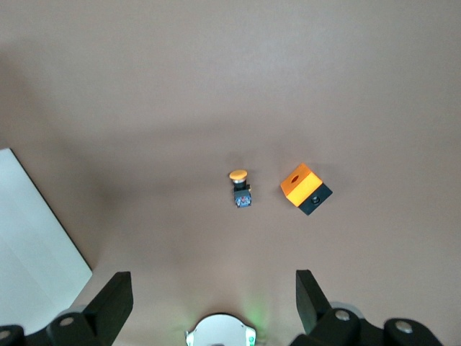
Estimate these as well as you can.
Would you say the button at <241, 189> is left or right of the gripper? right
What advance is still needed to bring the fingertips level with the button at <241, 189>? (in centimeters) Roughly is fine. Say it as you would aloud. forty-five centimetres
